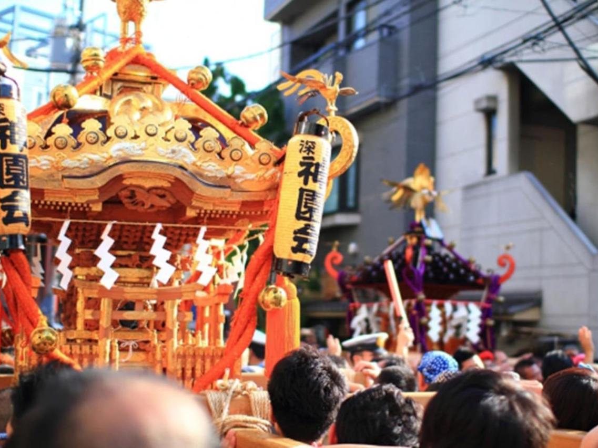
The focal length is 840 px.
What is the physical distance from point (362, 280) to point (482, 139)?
4.89 m

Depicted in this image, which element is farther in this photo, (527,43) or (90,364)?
(527,43)

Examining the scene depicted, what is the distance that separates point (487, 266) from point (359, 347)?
26.5 ft

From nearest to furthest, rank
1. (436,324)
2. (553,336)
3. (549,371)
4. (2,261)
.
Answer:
(2,261) < (549,371) < (436,324) < (553,336)

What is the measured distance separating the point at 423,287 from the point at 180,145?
23.8ft

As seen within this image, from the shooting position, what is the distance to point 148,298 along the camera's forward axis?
16.6ft

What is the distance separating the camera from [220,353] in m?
5.13

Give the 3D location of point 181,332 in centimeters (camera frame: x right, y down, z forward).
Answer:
(-82, 76, 585)

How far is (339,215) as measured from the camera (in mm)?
18555

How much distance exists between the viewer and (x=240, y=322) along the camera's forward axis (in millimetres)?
4836

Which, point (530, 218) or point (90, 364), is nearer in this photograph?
point (90, 364)

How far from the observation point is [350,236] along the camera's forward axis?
18.9 m

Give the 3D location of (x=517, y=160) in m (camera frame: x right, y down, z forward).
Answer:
(3.92, -1.14, 14.97)

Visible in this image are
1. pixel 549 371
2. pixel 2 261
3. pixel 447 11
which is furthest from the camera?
pixel 447 11

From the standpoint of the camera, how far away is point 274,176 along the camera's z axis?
503 cm

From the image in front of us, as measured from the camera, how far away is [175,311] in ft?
16.8

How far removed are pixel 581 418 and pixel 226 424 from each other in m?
1.33

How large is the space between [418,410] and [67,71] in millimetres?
9911

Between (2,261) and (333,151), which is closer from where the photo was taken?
(2,261)

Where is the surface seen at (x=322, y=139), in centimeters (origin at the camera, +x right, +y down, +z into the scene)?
(14, -48, 478)

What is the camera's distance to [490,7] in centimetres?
1492

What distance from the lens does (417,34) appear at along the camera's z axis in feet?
55.1

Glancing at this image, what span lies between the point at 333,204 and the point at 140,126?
14.9 meters
